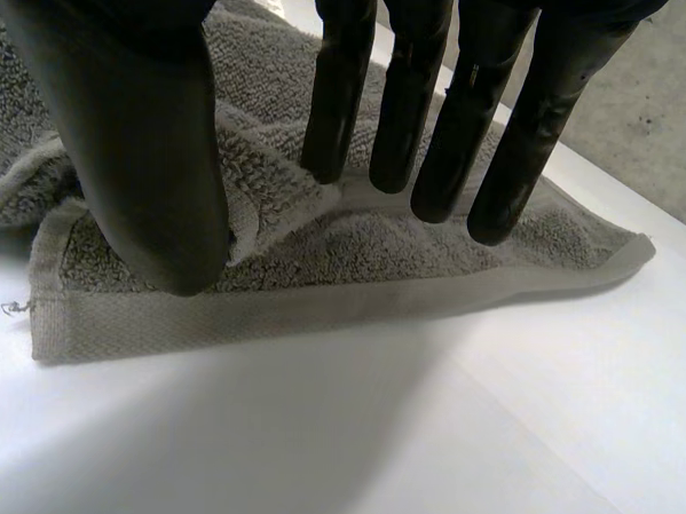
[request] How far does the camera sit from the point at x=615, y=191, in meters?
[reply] 0.566
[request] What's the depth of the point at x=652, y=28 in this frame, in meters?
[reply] 0.534
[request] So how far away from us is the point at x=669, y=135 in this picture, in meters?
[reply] 0.553
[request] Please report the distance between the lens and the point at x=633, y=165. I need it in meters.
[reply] 0.584
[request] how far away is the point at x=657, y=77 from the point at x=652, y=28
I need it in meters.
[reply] 0.058
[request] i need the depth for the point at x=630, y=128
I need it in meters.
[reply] 0.576
